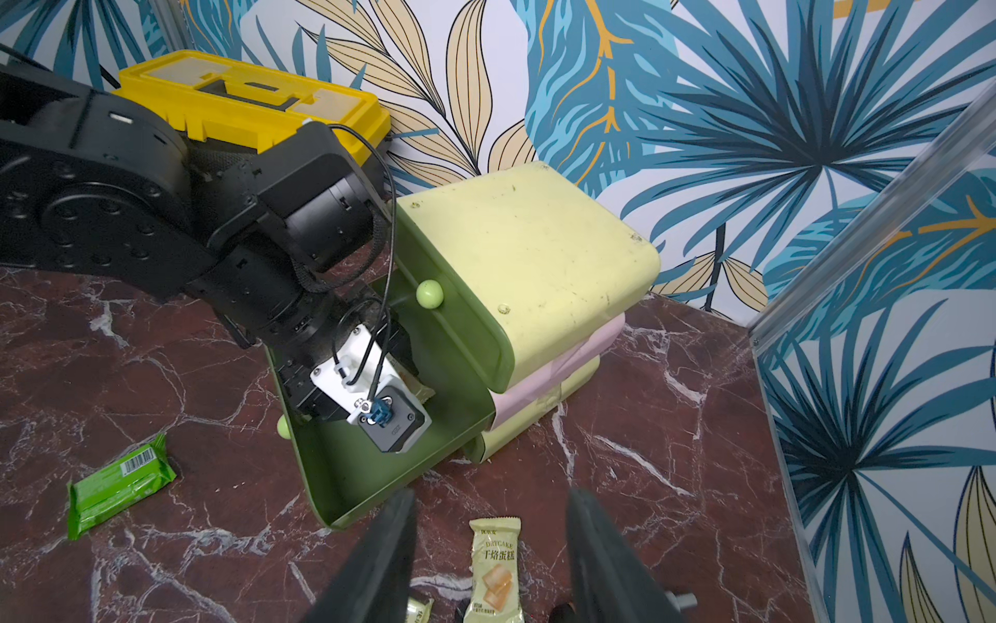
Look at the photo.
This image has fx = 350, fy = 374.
I need to point straight at the pale yellow packet at (496, 585). How much left/right, how much up/down?
A: right 0.5 cm, down 27.3 cm
B: right 0.5 cm, up 27.3 cm
A
Before grasping the bright green packet at (136, 474), should you move the gripper right?
A: Yes
B: No
B
How far is the bright green packet at (136, 474) in front of your fingers, counting only the gripper's forward direction?
A: 24.3 cm
B: 11.4 cm
C: 7.8 cm
D: 16.6 cm
D
fingertips to the pale yellow packet at (496, 585), forward component along the tool axis only?
A: 12.1 cm
B: 6.2 cm
C: 3.2 cm
A
